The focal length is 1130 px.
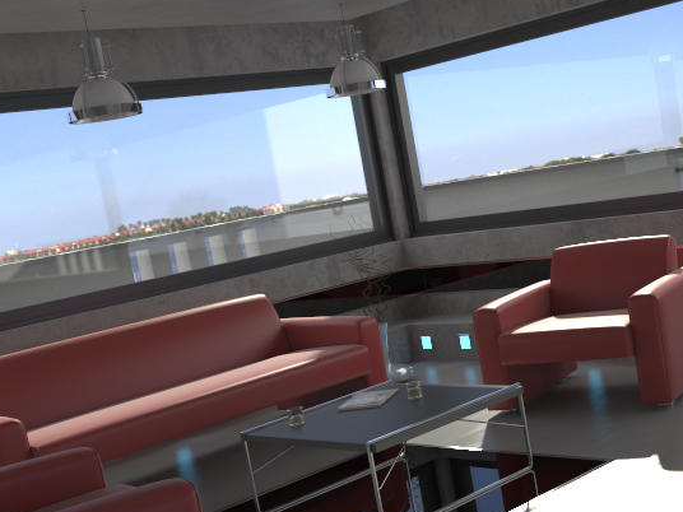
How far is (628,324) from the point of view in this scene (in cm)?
616

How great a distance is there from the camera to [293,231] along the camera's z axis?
914 cm

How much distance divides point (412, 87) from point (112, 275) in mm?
3045

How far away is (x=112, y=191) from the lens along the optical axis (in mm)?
8147

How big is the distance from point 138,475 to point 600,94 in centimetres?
416

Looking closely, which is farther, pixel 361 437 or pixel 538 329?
pixel 538 329

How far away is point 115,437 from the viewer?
19.5ft

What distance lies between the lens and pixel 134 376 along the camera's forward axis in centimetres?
698

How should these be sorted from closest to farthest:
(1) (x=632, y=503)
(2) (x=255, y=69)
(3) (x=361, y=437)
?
(1) (x=632, y=503) < (3) (x=361, y=437) < (2) (x=255, y=69)

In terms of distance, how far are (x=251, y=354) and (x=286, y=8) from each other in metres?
2.22

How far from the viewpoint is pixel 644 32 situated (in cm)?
777

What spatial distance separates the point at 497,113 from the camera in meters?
8.89

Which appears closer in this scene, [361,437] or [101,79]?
[361,437]

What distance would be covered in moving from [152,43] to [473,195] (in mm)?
2770

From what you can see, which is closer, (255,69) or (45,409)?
(45,409)

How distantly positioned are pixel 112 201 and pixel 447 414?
3.82 m

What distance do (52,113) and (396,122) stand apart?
2.99 m

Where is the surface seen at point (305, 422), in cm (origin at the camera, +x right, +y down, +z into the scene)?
(-18, 82, 554)

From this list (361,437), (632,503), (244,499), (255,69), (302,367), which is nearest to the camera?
(632,503)

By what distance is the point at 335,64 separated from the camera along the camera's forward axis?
934 centimetres

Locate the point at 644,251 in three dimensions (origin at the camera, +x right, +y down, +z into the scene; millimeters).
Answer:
(1874, -32, 6895)

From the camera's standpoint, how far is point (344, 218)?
31.2ft

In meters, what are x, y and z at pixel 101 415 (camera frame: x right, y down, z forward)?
(-1.30, 0.87, 6.23)
